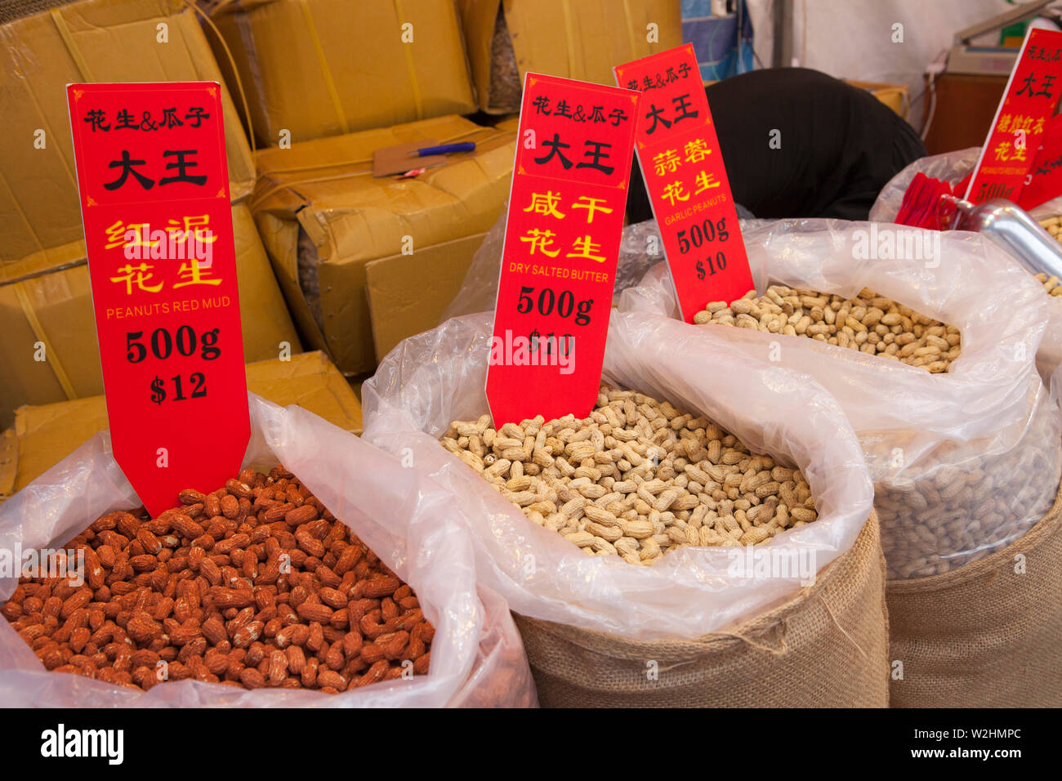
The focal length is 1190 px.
Edge to edge, how wide is the price tag stake at pixel [162, 283]? Round it.
13 centimeters
The length of the price tag stake at pixel [162, 283] is what? Round it.
38 centimeters
What size is the pile of peanuts at pixel [636, 477] along its longest edge? Round it.
37 centimeters
What's the distance to the price tag stake at pixel [162, 283] from the camera position? Round it.
108 centimeters
